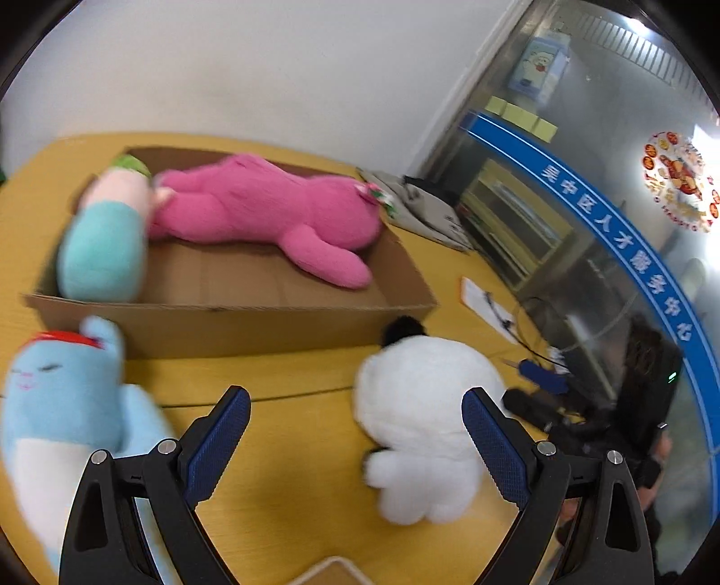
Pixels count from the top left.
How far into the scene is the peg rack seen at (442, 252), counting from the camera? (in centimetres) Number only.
No peg rack in view.

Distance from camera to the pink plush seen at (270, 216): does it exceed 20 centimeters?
Yes.

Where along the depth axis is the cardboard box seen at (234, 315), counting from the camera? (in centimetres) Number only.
20.0

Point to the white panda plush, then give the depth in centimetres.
(423, 414), 20.7 centimeters

